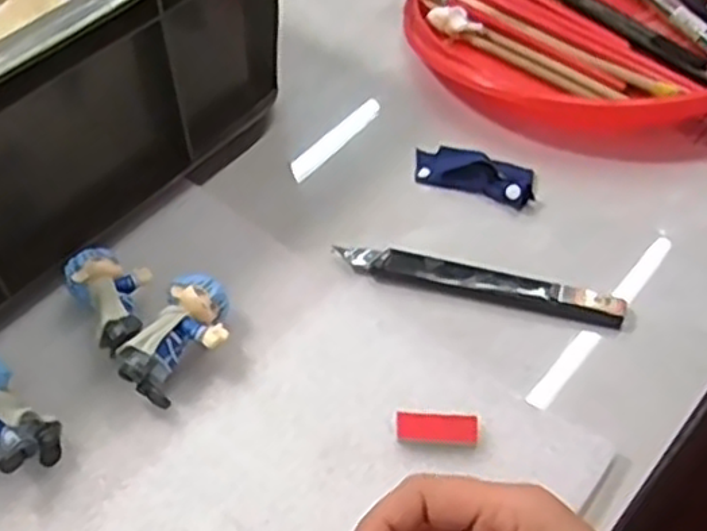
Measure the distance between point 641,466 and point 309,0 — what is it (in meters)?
0.378

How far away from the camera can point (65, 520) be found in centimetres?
33.6

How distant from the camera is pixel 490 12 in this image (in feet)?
1.755

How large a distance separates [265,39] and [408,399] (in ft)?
0.738

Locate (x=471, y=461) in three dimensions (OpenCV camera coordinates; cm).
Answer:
(4.9, 8.3, 35.0)

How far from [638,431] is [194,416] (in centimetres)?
19.4

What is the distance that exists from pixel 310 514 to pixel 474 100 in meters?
0.269

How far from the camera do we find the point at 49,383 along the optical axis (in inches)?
14.89

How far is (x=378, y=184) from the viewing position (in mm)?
469

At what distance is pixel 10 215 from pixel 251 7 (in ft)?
0.552

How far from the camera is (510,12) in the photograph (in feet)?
1.763

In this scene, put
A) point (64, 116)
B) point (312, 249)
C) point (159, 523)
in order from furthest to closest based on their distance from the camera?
point (64, 116) > point (312, 249) > point (159, 523)

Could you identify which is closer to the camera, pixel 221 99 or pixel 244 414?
pixel 244 414

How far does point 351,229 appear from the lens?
444 millimetres

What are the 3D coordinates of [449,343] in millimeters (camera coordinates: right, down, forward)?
(45, 37, 391)

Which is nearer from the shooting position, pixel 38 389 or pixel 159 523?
pixel 159 523

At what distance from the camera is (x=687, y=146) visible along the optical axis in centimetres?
47.8

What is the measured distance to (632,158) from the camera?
0.474m

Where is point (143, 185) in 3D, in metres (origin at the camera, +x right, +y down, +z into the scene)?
(-0.112, -0.042, 0.446)

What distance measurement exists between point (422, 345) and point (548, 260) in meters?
0.085

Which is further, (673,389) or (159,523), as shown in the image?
(673,389)

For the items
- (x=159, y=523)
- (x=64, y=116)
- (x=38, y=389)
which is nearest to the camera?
(x=159, y=523)

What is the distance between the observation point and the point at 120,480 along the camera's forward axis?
0.349 m
